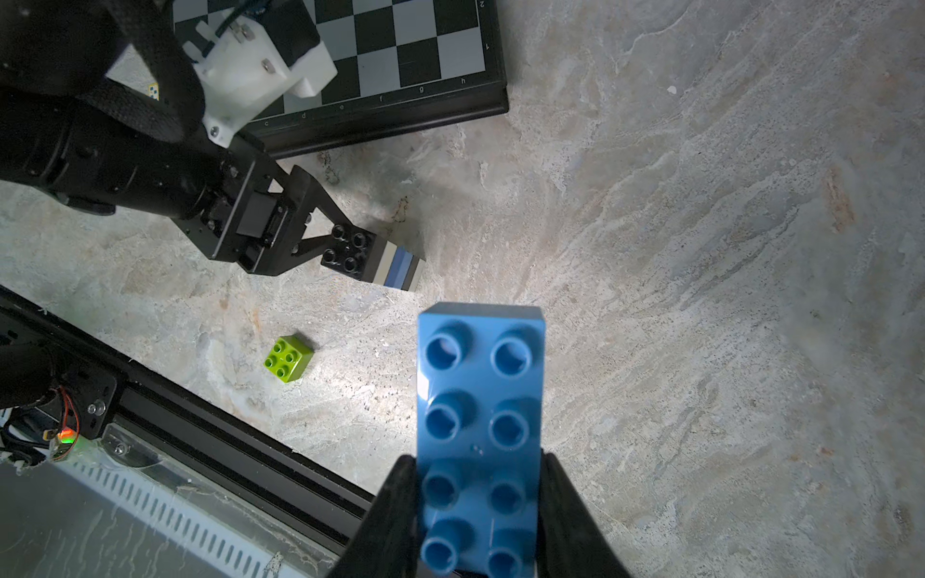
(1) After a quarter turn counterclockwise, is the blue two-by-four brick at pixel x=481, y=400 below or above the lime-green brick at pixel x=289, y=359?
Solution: above
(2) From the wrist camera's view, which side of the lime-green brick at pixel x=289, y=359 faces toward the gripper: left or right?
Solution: right
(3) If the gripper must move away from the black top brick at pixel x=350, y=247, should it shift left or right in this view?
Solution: right
